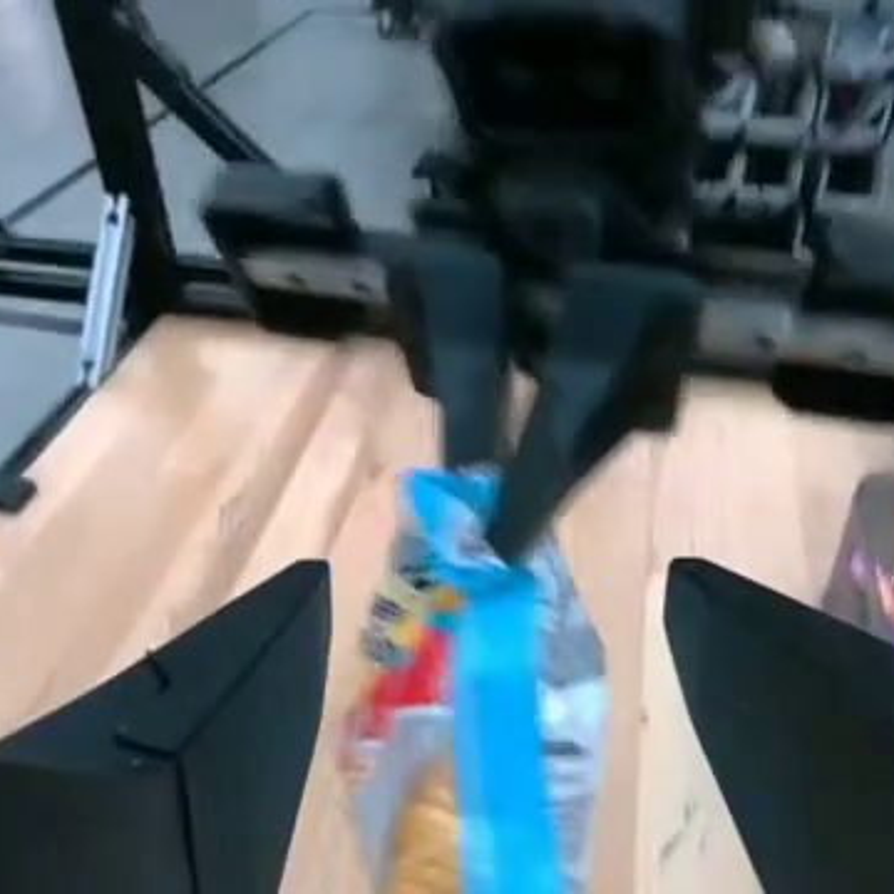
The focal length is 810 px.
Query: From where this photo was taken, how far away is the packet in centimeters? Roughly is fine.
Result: 14 cm
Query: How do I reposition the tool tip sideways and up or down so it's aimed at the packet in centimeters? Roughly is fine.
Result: Left by 0 cm, then down by 4 cm
